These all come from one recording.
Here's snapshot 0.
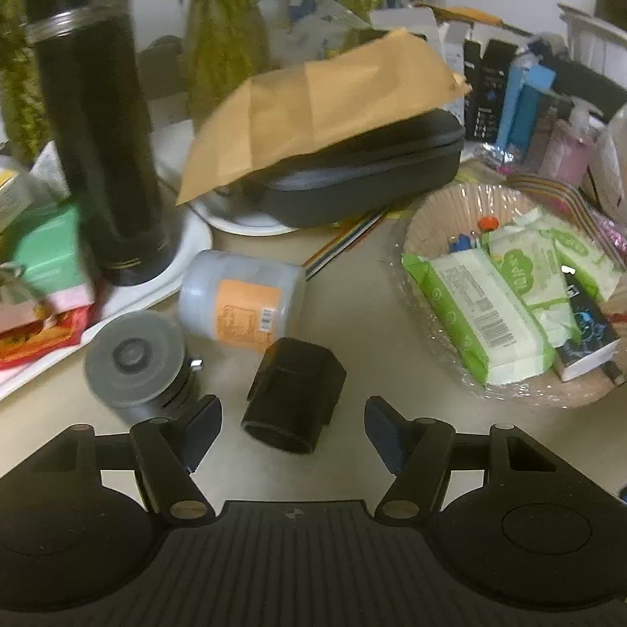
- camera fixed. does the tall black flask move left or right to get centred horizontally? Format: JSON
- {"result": "right"}
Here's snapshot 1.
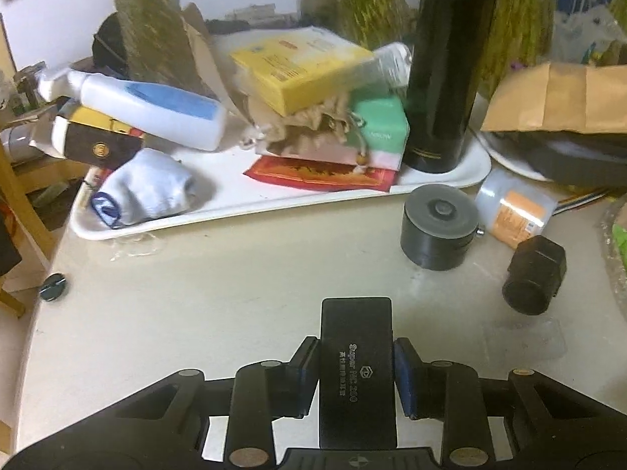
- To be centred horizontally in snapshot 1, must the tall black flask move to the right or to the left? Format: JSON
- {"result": "left"}
